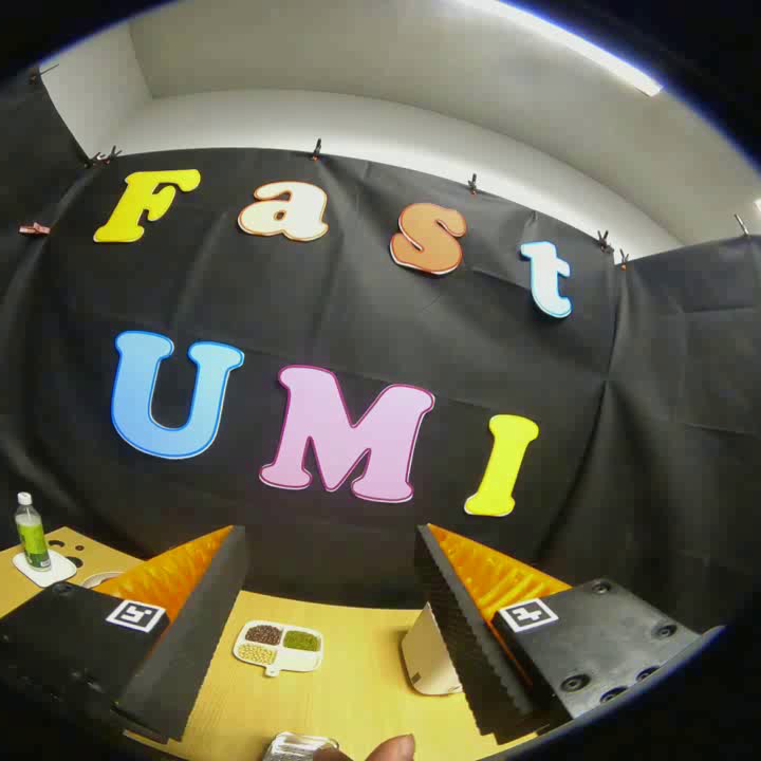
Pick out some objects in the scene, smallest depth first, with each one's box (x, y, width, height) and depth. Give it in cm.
1. blue letter U: [112, 331, 131, 128]; 71.9 cm
2. yellow letter: [93, 169, 107, 74]; 72.9 cm
3. purple letter M: [260, 366, 174, 137]; 74.3 cm
4. yellow letter: [238, 182, 90, 59]; 75.1 cm
5. yellow letter: [464, 414, 75, 103]; 77.9 cm

